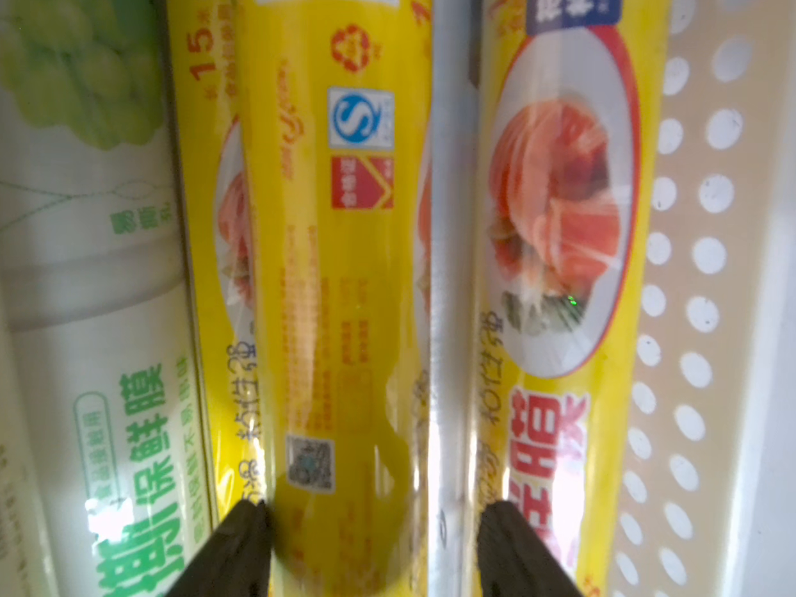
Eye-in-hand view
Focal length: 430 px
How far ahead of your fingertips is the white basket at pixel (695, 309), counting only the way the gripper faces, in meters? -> About 0.040 m.
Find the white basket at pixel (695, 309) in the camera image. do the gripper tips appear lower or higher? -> Lower.
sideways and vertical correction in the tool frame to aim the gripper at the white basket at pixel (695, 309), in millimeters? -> 88 mm to the right, 27 mm up.
